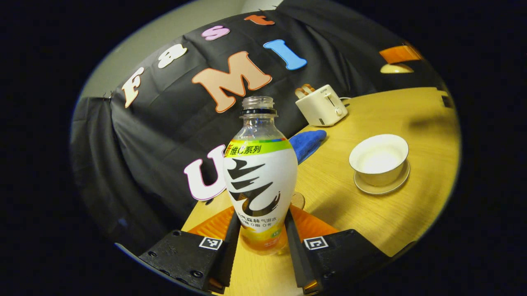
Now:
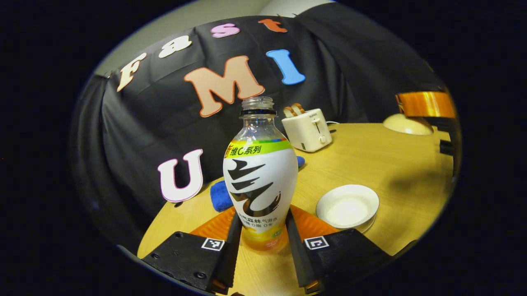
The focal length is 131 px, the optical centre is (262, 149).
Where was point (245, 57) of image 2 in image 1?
[245, 52]
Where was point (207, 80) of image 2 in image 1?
[215, 79]
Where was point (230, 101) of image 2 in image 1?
[242, 93]
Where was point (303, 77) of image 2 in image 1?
[304, 61]
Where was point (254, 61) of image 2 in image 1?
[254, 54]
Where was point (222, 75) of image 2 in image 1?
[228, 72]
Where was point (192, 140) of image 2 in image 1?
[212, 137]
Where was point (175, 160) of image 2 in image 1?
[200, 160]
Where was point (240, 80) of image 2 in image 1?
[246, 73]
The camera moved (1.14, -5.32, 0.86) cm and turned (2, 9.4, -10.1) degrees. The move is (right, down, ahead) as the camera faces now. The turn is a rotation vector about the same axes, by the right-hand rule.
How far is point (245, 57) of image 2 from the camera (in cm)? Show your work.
Match in image 1: (245, 52)
Lens distortion: too large to triangulate
Depth ≈ 59.7 cm
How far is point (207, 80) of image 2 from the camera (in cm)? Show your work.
Match in image 1: (215, 79)
Lens distortion: too large to triangulate
Depth ≈ 55.8 cm
